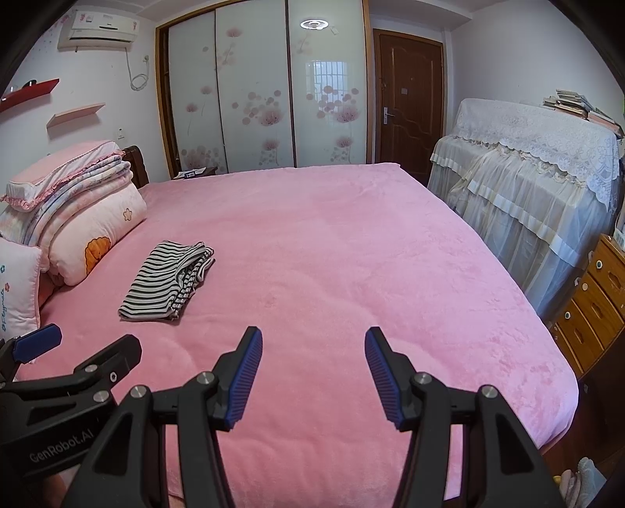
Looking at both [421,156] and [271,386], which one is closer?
[271,386]

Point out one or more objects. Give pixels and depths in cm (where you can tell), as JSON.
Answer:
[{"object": "wooden drawer chest", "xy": [597, 297]}, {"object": "sliding wardrobe doors", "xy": [257, 93], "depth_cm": 170.2}, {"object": "lace-covered furniture", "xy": [535, 169]}]

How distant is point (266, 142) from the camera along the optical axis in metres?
2.00

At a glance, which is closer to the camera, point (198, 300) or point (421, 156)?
point (198, 300)

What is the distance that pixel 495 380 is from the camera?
30.3 centimetres

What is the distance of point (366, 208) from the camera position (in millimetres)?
892

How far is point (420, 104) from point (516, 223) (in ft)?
7.15

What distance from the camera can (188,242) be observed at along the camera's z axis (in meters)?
0.76

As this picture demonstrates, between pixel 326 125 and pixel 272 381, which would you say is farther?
pixel 326 125

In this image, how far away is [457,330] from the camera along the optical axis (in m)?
0.41

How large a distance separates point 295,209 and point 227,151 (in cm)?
164.3

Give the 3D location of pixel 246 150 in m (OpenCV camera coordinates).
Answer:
(-0.644, -1.139, 2.041)

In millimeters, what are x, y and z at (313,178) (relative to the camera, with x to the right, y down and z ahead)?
(-1, -517, 1300)

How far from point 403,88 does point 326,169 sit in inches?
73.09

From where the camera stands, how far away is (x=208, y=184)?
1405 mm

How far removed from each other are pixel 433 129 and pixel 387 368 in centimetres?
321.6

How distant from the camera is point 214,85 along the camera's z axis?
5.323ft

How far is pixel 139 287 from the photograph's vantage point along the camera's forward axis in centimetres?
50.9
